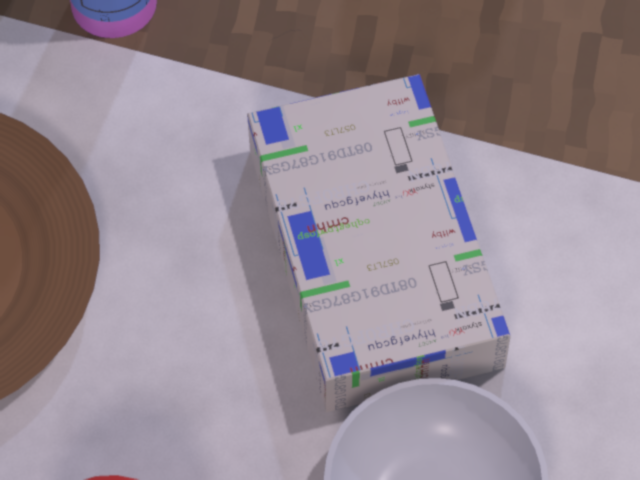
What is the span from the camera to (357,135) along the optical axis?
101.7 cm

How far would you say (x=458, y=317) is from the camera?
38.00 inches

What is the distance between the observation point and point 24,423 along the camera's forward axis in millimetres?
981

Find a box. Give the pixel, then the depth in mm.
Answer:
[376, 241], 987 mm

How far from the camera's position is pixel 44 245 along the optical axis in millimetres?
1020

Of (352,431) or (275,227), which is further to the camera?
(275,227)

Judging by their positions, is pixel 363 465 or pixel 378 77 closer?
pixel 363 465

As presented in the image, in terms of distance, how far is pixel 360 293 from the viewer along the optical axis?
972mm

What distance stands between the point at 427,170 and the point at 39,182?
203mm

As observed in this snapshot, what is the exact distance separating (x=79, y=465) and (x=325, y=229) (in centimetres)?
16.8

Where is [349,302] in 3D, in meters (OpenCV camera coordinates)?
(0.014, 0.030, 0.970)

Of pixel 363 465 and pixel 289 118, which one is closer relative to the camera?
pixel 363 465

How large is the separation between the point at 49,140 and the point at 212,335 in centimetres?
14.0

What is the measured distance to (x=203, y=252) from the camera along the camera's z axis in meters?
1.027

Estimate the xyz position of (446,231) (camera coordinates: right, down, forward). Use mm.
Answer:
(63, -4, 989)

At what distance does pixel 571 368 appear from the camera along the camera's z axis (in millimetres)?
993

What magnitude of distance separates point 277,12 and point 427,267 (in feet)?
0.661

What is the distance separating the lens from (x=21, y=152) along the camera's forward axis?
1.044 metres
